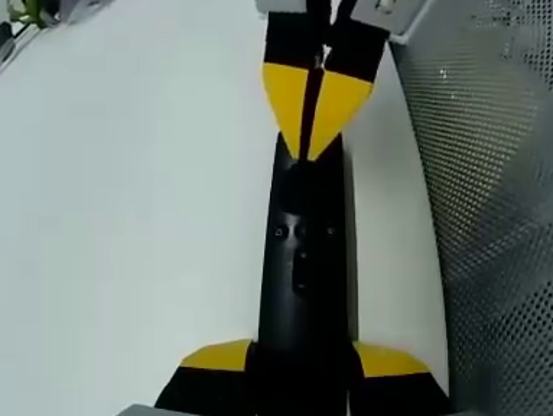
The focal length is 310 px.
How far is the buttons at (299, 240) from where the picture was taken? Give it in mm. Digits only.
137
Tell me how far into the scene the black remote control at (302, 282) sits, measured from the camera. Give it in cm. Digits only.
12.9
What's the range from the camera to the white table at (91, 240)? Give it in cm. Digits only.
18.4
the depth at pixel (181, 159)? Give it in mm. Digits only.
205
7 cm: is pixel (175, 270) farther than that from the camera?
yes
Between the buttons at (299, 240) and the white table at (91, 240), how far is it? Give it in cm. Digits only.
14.7
